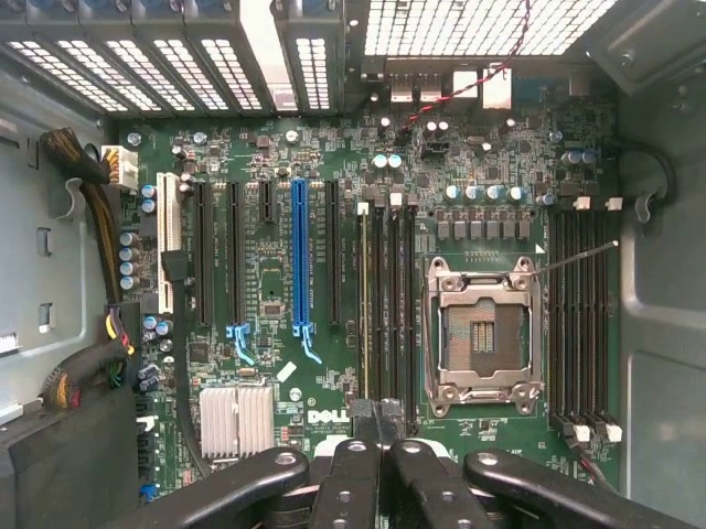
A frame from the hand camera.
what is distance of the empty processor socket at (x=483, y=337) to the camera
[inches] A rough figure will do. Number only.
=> 11
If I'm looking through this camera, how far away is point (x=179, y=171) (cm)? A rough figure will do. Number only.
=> 27
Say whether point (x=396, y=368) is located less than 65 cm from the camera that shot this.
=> Yes.
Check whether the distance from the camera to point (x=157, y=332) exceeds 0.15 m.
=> Yes.
